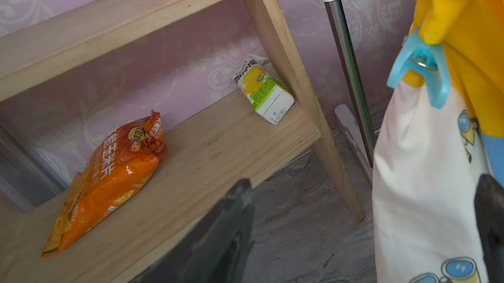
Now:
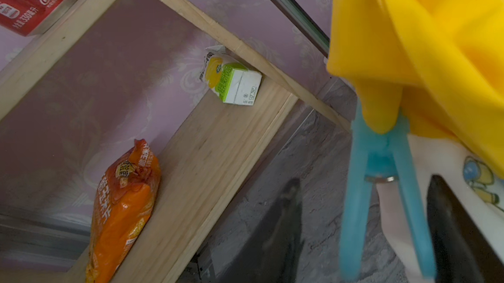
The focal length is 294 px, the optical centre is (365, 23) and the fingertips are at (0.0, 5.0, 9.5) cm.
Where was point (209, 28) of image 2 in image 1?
[287, 44]
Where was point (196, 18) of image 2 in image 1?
[282, 33]
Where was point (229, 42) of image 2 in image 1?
[294, 62]
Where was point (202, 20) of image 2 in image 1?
[285, 35]
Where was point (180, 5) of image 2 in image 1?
[277, 17]
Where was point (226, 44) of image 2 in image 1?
[286, 62]
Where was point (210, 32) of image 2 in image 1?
[287, 47]
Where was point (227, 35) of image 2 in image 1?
[296, 55]
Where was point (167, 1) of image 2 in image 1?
[270, 10]
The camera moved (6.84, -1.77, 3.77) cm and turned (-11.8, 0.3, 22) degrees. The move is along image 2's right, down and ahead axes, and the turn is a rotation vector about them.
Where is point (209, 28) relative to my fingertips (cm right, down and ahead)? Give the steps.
In image 1: (287, 44)
Lens distortion: small
Corrected for the turn = (287, 44) rotated by (11.8, -0.3, -22) degrees = (288, 13)
Disparity in x = 288 - 209 = 79 px
Pixels from centre = 288 - 365 = -77 px
Depth = (focal length * move right - pixels from centre * move ahead) / disparity = (294 * 6.84 - (-77) * 3.77) / 79 = (2010.96 - (-290.29)) / 79 = 2301.25 / 79 = 29.1 cm
Right of the camera = (x - centre x) * depth / focal length = (209 - 365) * 29.1 / 294 = -15.4 cm
Down from the camera = (y - centre y) * depth / focal length = (28 - 23) * 29.1 / 294 = 0.5 cm
From the fingertips = (right, down, depth) - fingertips = (-15.4, 0.5, 29.1) - (0.0, 5.0, 9.5) = (-15.4, -4.5, 19.6) cm
Between the fingers? no
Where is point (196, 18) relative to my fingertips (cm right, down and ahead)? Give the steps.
In image 1: (282, 33)
Lens distortion: small
Corrected for the turn = (282, 33) rotated by (11.8, -0.3, -22) degrees = (278, 5)
Disparity in x = 278 - 196 = 82 px
Pixels from centre = 278 - 365 = -87 px
Depth = (focal length * move right - pixels from centre * move ahead) / disparity = (294 * 6.84 - (-87) * 3.77) / 82 = (2010.96 - (-327.99)) / 82 = 2338.95 / 82 = 28.5 cm
Right of the camera = (x - centre x) * depth / focal length = (196 - 365) * 28.5 / 294 = -16.4 cm
Down from the camera = (y - centre y) * depth / focal length = (18 - 23) * 28.5 / 294 = -0.5 cm
From the fingertips = (right, down, depth) - fingertips = (-16.4, -0.5, 28.5) - (0.0, 5.0, 9.5) = (-16.4, -5.5, 19.0) cm
Between the fingers? no
